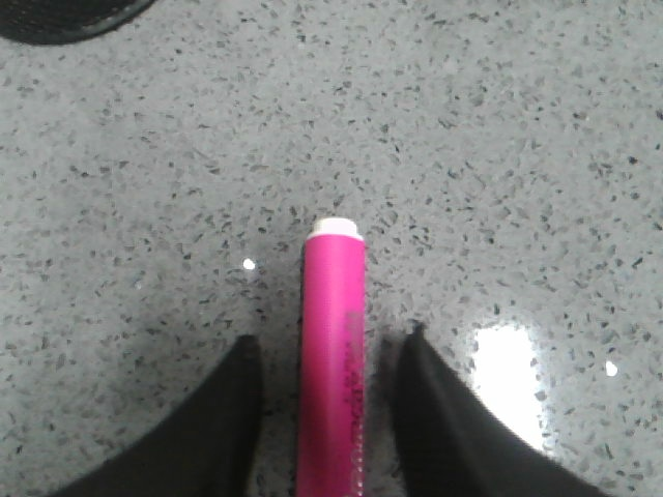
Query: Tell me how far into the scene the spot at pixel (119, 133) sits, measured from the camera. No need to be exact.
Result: Maybe 16 centimetres.
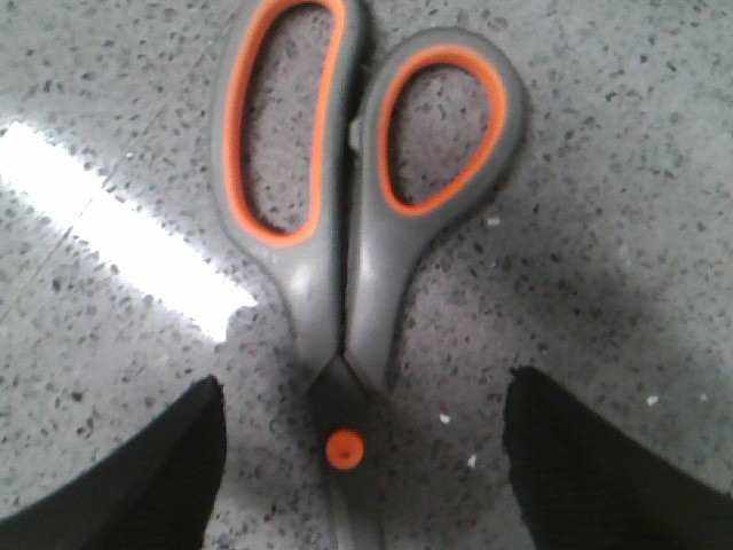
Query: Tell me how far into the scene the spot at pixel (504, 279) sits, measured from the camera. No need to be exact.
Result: Maybe 16 centimetres.
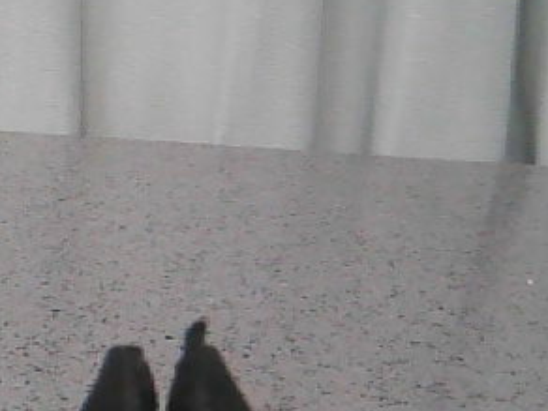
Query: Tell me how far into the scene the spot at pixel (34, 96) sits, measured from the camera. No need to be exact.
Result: Maybe 60 centimetres.
